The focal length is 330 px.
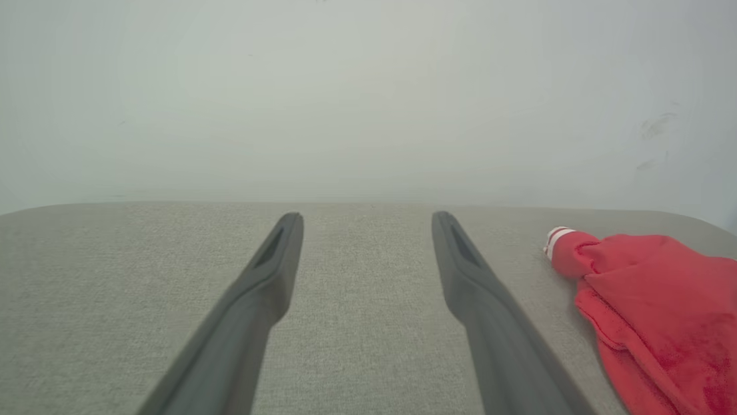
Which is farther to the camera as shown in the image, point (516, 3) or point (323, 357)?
point (516, 3)

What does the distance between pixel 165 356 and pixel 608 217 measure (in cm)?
59.0

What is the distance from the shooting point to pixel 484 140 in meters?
0.630

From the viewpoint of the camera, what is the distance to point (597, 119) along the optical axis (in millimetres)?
643

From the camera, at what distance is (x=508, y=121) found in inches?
24.30

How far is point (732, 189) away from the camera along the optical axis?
2.645ft

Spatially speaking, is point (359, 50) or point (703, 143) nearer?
point (359, 50)

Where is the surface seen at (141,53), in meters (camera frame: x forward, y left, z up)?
(0.481, 0.342, 0.231)

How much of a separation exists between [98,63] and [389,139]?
47.0 centimetres

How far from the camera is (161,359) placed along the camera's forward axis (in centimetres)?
21.5

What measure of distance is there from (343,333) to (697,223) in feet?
2.153

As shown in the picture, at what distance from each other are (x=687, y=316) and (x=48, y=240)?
55.9 centimetres

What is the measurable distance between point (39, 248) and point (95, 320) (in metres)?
0.142

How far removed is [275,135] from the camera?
1.869ft

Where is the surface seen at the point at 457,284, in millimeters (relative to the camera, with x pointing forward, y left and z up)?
(82, -22, -19)

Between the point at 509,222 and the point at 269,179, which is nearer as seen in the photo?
the point at 509,222

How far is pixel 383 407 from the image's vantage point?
0.202m

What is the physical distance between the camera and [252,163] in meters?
0.589

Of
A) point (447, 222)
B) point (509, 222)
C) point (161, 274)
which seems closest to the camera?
point (447, 222)

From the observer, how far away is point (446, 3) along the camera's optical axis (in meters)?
0.502

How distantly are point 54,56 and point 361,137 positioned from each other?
479 millimetres

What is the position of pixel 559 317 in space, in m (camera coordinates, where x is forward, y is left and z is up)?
(0.278, -0.166, -0.097)

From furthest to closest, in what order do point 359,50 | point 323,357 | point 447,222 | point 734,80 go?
1. point 734,80
2. point 359,50
3. point 323,357
4. point 447,222
